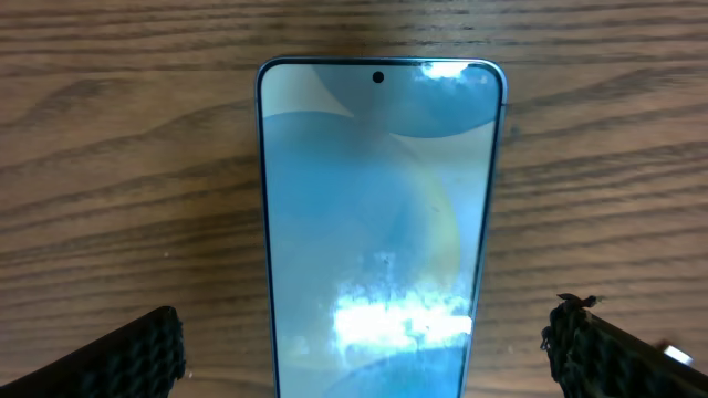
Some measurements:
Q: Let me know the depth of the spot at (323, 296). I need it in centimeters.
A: Roughly 13.0 cm from the viewpoint.
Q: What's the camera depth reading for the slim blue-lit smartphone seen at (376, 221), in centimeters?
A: Estimated at 12.0 cm.
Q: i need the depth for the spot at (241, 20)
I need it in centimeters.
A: About 11.1 cm.
